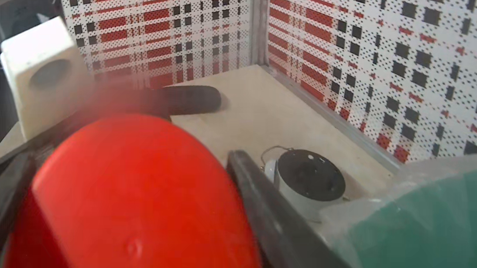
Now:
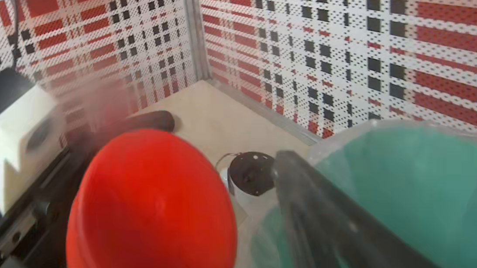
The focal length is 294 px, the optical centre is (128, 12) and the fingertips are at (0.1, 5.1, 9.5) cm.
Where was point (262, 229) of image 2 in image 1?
[346, 242]
